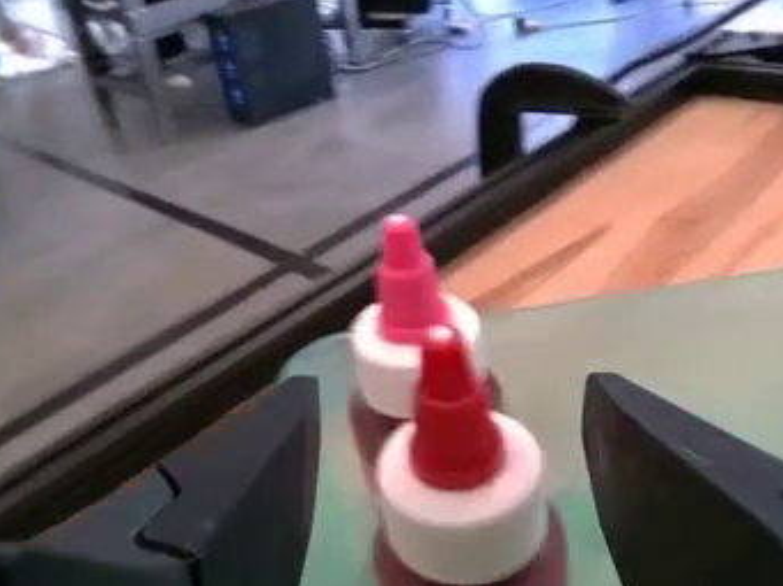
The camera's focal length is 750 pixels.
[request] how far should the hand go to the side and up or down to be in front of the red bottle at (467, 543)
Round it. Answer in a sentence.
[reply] To face the red bottle at (467, 543) head-on, the hand should translate 0 cm right and 2 cm down.
